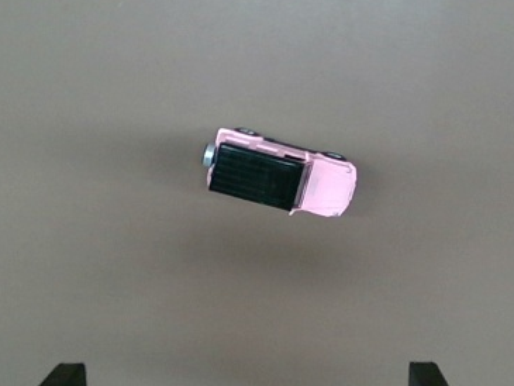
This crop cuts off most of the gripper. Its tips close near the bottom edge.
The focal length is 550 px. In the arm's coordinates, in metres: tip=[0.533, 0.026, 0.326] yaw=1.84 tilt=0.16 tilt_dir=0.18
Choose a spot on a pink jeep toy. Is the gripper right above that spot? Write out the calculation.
Pink jeep toy: at (258, 168)
Where the gripper would land: (275, 154)
Offset right in the picture ≈ -0.013 m
Offset up in the picture ≈ -0.010 m
Picture right, in the arm's axes = (cos(yaw), sin(yaw)) = (cos(1.84), sin(1.84)) = (-0.266, 0.964)
Picture up, in the arm's axes = (-sin(yaw), cos(yaw)) = (-0.964, -0.266)
Move = offset right × picture right + offset up × picture up = -0.013 × (-0.266, 0.964) + (-0.010) × (-0.964, -0.266) = (0.013, -0.010) m
Target = tip + move = (0.533, 0.026) + (0.013, -0.010) = (0.546, 0.016) m
Distance to move = √(0.013² + (-0.010)²) = 0.016 m
Lined up (within 0.02 m)? 0.016 < 0.02, so yes
